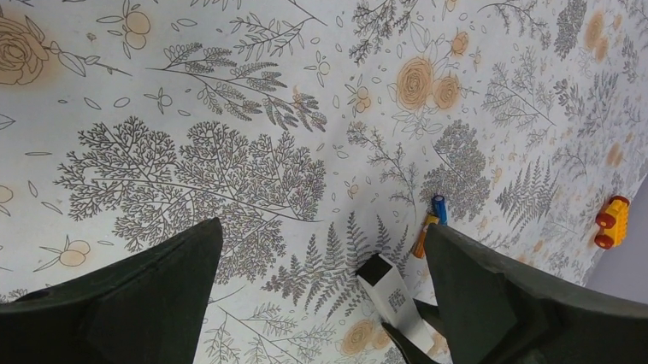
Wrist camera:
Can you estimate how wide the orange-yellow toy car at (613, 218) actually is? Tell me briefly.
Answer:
Looks like 0.057 m.
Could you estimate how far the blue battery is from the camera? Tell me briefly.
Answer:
0.339 m from the camera.
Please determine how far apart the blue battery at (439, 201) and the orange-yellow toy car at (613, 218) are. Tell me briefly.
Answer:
Estimated: 0.493 m.
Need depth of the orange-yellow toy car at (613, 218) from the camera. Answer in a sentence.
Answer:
The orange-yellow toy car at (613, 218) sits about 0.634 m away.
